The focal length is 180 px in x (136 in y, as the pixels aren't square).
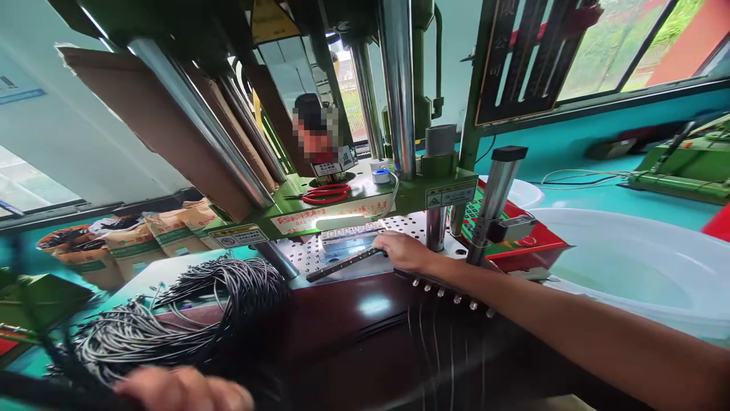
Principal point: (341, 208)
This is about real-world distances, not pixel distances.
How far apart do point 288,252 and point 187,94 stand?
0.470 meters

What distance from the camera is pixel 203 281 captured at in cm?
50.1

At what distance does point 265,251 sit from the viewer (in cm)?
39.1

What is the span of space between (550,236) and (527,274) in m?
0.132

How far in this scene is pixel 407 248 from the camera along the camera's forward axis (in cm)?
31.2

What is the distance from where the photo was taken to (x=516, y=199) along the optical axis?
1043mm

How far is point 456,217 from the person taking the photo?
420 mm

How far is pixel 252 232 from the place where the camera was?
12.05 inches

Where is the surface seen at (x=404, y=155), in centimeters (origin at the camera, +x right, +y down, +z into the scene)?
(9.9, -11.1, 28.9)

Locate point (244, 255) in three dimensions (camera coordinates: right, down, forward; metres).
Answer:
(-0.325, 0.208, 0.615)

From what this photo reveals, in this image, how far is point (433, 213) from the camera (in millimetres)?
362

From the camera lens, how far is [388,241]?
345 millimetres

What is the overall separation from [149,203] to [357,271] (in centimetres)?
244.7

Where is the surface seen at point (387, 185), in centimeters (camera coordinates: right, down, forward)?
(8.0, -5.3, 32.2)

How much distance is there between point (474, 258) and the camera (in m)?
0.349
